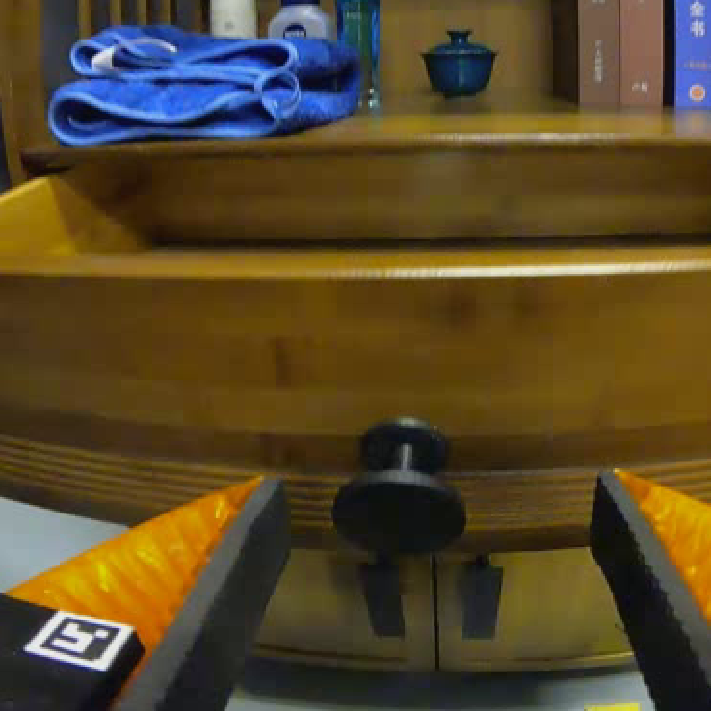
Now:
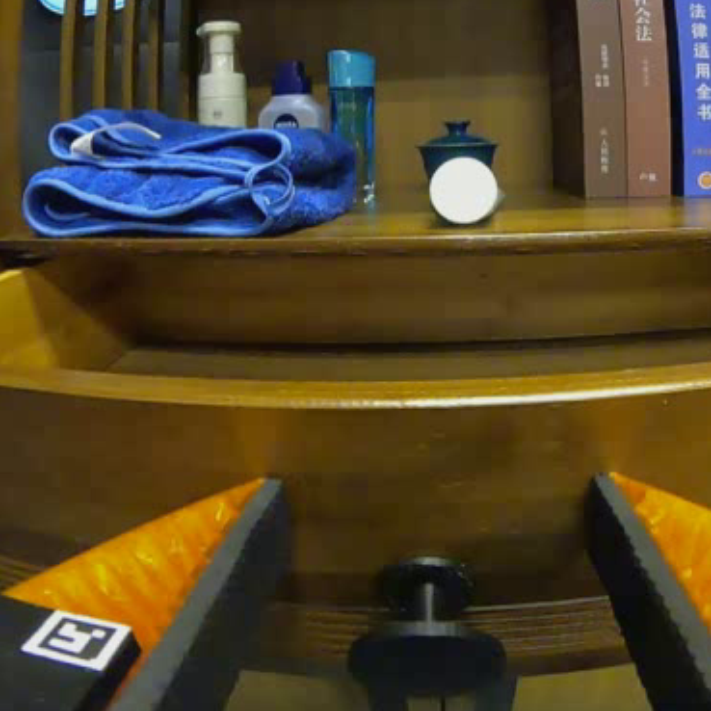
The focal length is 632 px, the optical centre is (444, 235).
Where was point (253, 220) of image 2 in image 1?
[263, 123]
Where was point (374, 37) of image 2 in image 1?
out of view
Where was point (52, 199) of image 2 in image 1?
[76, 111]
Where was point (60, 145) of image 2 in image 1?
[82, 61]
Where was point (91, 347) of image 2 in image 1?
[115, 248]
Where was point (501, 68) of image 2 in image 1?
out of view
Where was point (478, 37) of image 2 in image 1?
out of view
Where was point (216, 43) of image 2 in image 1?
out of view
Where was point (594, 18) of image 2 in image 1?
out of view
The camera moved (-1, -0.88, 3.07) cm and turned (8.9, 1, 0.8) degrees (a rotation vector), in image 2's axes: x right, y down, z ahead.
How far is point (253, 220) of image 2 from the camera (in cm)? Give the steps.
Same point in image 1: (263, 123)
Lens distortion: too large to triangulate
Depth by eye ≈ 32.0 cm
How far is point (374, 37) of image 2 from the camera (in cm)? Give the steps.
Same point in image 1: out of view, so can't triangulate
Depth by eye ≈ 62.4 cm
